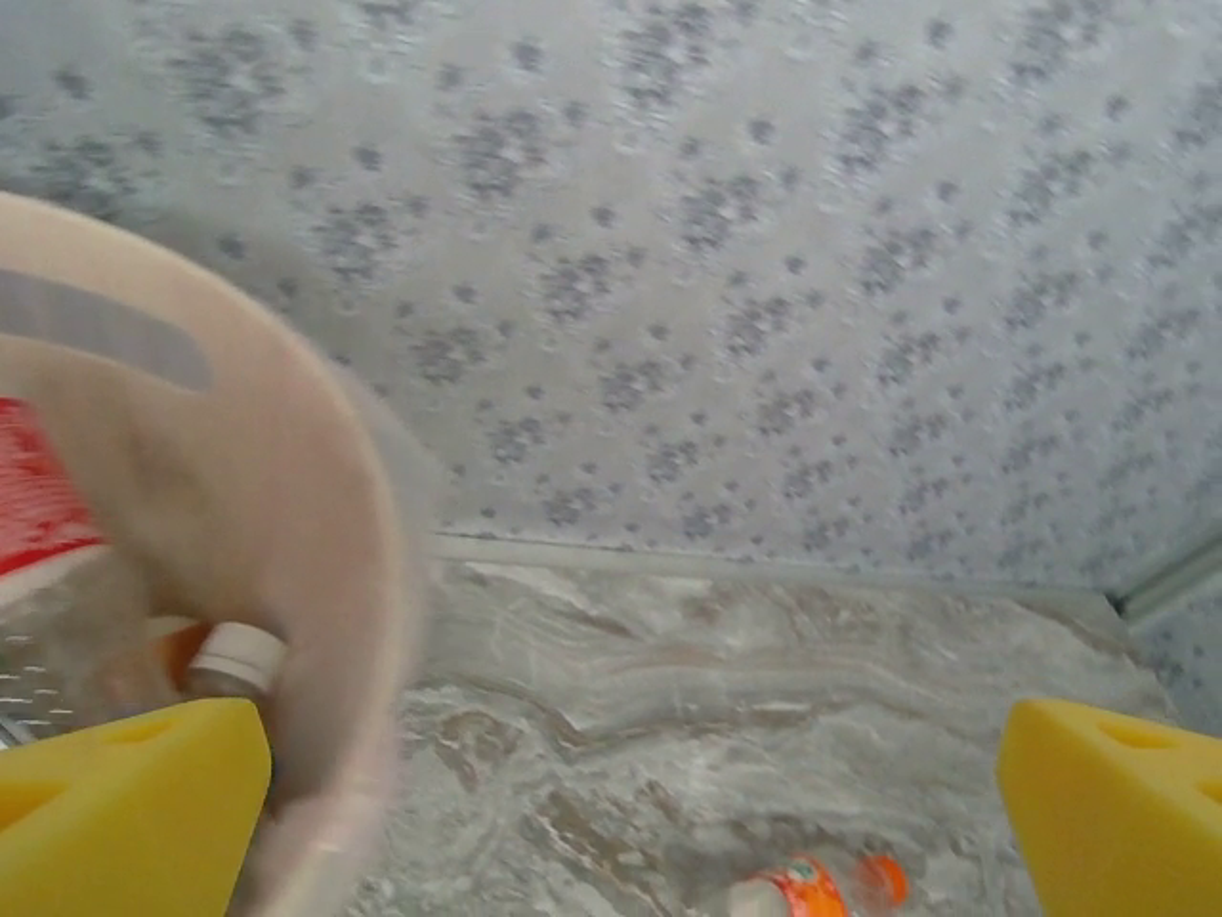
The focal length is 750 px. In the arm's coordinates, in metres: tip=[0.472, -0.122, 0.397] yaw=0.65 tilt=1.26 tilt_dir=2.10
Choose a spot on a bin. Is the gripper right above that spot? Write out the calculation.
Bin: at (226, 453)
Going straight down, the gripper lands: below the picture
Gap right in the picture ≈ -0.101 m
Gap up in the picture ≈ 0.150 m
Picture right, in the arm's axes = (cos(yaw), sin(yaw)) = (cos(0.65), sin(0.65)) = (0.796, 0.605)
Picture up, in the arm's axes = (-sin(yaw), cos(yaw)) = (-0.605, 0.796)
Move = gap right * picture right + gap up * picture up = -0.101 * (0.796, 0.605) + 0.150 * (-0.605, 0.796) = (-0.171, 0.058) m
New position = tip + move = (0.472, -0.122) + (-0.171, 0.058) = (0.301, -0.064) m
Distance to move = sqrt((-0.171)^2 + 0.058^2) = 0.181 m
Lined up (within 0.02 m)? 0.181 >= 0.02, so no
